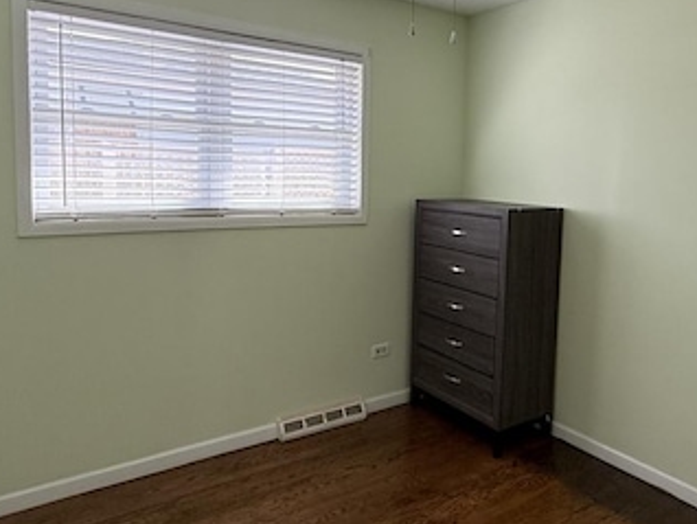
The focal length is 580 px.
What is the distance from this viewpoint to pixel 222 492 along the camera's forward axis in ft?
9.05

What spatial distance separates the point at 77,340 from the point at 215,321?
56 cm

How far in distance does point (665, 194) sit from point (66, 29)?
262 centimetres

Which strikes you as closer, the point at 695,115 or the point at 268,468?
the point at 695,115

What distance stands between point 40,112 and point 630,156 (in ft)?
8.30

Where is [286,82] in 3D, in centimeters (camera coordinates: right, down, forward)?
(-29, -94, 300)

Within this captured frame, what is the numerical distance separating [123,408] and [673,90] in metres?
2.83

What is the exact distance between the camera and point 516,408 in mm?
2901

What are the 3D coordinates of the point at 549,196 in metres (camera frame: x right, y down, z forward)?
(1.11, -0.36, 2.97)

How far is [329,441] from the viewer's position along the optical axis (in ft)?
10.4

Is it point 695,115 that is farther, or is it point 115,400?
point 115,400

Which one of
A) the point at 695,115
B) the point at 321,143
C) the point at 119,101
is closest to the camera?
the point at 695,115

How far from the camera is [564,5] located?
276 centimetres

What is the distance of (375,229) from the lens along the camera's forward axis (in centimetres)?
334

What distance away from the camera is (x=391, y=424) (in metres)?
3.32

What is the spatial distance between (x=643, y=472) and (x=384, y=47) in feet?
8.45

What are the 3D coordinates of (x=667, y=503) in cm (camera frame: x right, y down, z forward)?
(141, 106, 241)

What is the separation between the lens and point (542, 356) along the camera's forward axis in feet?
9.67

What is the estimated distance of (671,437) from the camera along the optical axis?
8.04ft

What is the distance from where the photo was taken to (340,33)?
10.0 feet

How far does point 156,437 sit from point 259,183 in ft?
4.16

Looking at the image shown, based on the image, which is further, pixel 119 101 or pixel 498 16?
pixel 498 16

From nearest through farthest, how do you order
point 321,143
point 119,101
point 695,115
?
point 695,115 < point 119,101 < point 321,143
